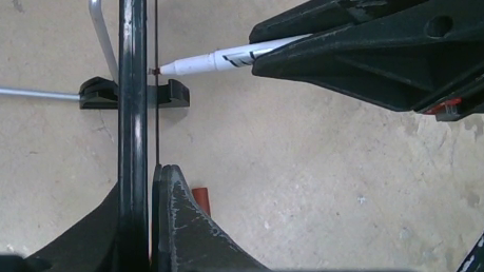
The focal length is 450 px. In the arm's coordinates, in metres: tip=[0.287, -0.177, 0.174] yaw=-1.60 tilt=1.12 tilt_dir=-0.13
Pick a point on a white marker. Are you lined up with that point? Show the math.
White marker: pixel (236, 57)
Where the gripper would land, going straight down: (112, 199)
Offset right in the image ≈ 0.046 m
Offset up in the image ≈ 0.061 m
Image right, in the arm's axes = (cos(yaw), sin(yaw)) = (cos(-1.60), sin(-1.60)) = (-0.029, -1.000)
Image up, in the arm's axes = (-sin(yaw), cos(yaw)) = (1.000, -0.029)
Move = offset right × image right + offset up × image up = 0.046 × (-0.029, -1.000) + 0.061 × (1.000, -0.029) = (0.060, -0.048) m
Goal = tip + move = (0.287, -0.177) + (0.060, -0.048) = (0.347, -0.225) m
Length of the move = √(0.060² + (-0.048)²) = 0.077 m
Lined up (within 0.02 m)? 0.077 ≥ 0.02, so no
